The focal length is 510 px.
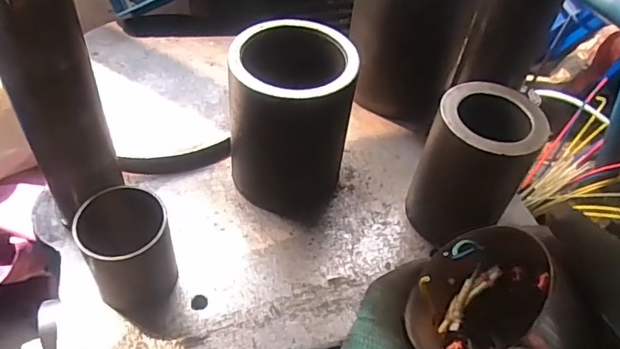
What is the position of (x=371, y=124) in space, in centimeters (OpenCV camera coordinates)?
(7.3, -6.0, 61.4)

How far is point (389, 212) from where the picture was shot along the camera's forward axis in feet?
1.73

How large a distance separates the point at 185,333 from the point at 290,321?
8.8 centimetres

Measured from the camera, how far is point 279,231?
500mm

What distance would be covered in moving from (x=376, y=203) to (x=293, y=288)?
13.1cm

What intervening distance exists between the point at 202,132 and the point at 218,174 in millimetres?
49

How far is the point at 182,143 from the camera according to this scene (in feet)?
1.74

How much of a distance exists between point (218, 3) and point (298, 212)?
35.7 cm

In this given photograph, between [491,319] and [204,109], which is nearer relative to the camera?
[491,319]

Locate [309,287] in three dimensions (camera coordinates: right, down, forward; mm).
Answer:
(-1, 101, 463)

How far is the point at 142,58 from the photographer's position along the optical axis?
2.039ft

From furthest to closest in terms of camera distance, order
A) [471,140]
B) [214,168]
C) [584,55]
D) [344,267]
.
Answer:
1. [584,55]
2. [214,168]
3. [344,267]
4. [471,140]

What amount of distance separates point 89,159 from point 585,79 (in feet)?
2.19

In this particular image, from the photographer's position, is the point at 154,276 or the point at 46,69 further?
the point at 154,276

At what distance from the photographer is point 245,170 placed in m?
0.50

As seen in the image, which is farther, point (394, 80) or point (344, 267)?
point (394, 80)

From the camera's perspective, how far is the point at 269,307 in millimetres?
447

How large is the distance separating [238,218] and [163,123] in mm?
140

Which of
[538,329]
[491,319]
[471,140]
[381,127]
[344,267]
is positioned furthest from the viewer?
[381,127]

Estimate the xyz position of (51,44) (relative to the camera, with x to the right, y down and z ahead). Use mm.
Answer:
(-179, -90, 345)

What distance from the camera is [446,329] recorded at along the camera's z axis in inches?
13.30

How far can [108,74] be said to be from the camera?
1.959 feet

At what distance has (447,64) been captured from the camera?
59.8 centimetres
